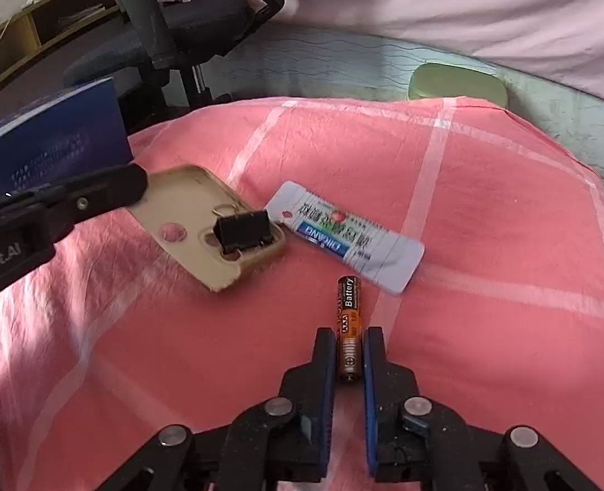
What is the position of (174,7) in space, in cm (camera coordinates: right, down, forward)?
(-34.5, -59.6, 67.0)

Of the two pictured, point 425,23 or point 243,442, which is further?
point 425,23

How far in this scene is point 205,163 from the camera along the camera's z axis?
0.651 feet

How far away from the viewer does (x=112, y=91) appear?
8.19 inches

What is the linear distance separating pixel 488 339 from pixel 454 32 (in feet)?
2.75

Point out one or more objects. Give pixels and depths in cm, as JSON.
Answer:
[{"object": "beige phone case", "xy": [197, 229], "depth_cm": 14.2}]

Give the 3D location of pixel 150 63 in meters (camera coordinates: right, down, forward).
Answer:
(-0.306, -0.351, 0.554)

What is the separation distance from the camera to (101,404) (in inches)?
4.12

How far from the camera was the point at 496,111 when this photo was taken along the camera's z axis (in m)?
0.19

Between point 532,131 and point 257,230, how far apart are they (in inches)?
7.52

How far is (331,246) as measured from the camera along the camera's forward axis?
145 mm

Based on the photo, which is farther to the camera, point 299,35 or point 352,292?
point 299,35

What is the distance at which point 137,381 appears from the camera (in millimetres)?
111

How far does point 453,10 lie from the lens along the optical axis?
0.61 m

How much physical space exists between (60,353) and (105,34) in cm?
110.1

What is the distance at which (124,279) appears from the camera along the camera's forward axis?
146 mm

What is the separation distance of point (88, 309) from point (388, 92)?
3.241 feet

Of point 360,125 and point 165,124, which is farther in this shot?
point 165,124
